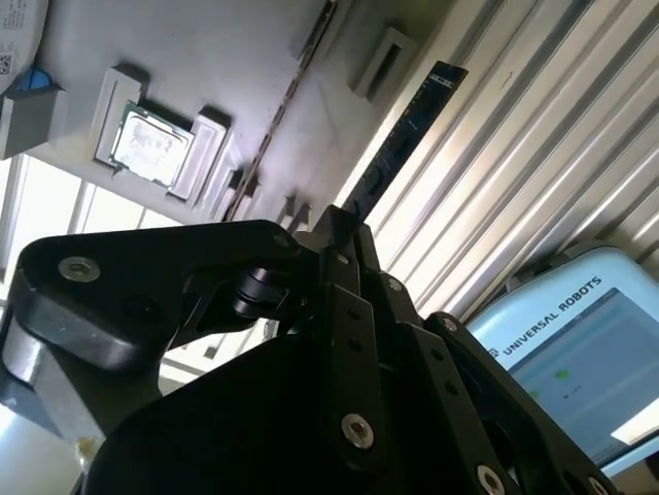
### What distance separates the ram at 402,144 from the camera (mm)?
Depth: 140 mm.

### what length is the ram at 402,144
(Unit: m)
Around 0.060 m long.

